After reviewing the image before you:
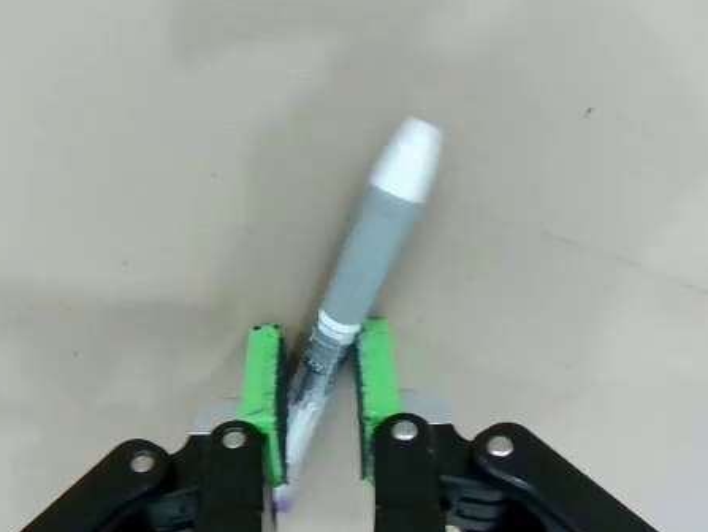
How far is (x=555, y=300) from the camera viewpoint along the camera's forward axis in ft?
0.50

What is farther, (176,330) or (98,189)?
(176,330)

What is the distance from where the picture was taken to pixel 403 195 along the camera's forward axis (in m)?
0.12

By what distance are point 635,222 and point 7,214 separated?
6.53 inches

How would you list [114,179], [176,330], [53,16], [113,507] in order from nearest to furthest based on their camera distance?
[113,507] < [53,16] < [114,179] < [176,330]

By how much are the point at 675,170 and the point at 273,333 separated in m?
0.11

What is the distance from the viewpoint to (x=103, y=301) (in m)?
0.14

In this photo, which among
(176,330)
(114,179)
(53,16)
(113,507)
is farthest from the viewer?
(176,330)

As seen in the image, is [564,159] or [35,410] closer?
[564,159]

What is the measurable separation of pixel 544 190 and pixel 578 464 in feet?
0.36

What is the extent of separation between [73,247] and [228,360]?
0.05 metres

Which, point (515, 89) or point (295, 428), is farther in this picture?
point (295, 428)

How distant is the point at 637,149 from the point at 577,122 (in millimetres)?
19

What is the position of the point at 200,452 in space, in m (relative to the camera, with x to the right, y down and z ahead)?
(-0.029, 0.036, 0.103)

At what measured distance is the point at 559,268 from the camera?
0.15m

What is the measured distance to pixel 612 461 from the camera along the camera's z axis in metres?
0.19

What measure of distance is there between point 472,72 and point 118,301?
4.21 inches

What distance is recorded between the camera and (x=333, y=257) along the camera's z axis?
14.1 centimetres

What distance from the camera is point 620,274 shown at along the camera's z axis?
0.15 m

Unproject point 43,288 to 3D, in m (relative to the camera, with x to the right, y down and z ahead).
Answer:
(-0.085, 0.007, 0.142)

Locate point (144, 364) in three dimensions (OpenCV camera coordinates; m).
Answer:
(-0.060, 0.029, 0.157)

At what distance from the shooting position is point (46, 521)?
0.08m

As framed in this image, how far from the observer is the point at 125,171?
0.13m
